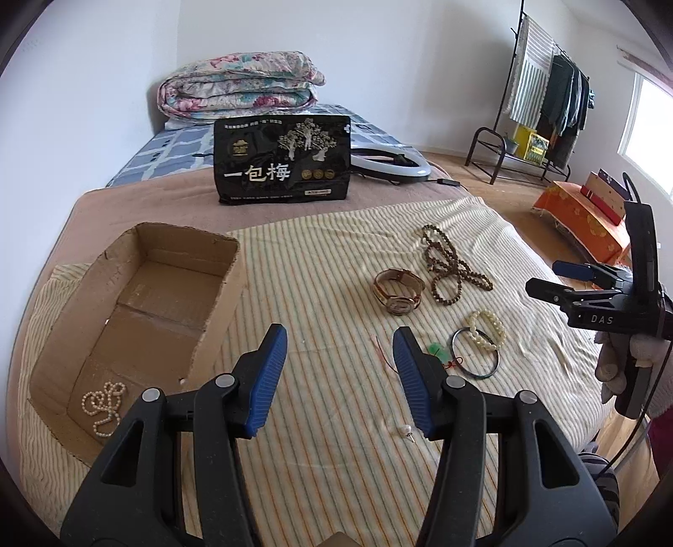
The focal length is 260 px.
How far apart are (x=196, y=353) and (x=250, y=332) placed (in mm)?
87

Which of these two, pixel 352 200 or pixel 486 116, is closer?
pixel 352 200

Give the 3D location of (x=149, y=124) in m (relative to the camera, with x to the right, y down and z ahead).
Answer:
(-0.796, -0.596, 0.757)

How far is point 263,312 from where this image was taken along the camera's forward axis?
0.268 m

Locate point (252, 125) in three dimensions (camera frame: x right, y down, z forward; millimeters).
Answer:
(-140, -230, 366)

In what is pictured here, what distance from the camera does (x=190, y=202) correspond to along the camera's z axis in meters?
0.413

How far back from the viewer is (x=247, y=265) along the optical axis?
31.7cm

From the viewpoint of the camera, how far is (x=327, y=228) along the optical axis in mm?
386

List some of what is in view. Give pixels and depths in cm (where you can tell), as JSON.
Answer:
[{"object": "black printed bag", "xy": [282, 162], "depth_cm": 40.8}, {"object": "small pearl earring", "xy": [406, 430], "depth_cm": 19.2}, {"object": "folded quilt", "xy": [240, 86], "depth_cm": 85.7}, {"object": "clothes rack", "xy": [543, 93]}, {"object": "pearl necklace", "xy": [103, 406]}, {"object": "open cardboard box", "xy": [139, 295], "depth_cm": 24.4}]

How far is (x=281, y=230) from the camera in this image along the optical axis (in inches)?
14.72

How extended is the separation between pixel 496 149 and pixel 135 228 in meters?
2.203

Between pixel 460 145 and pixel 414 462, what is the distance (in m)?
2.397

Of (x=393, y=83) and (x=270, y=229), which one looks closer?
(x=270, y=229)

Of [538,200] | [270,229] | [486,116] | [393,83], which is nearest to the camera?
[270,229]

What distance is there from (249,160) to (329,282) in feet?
0.814

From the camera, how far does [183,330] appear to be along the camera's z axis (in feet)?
0.750

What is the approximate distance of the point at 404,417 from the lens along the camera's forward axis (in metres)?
0.203

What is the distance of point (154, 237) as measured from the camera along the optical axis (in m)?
0.264
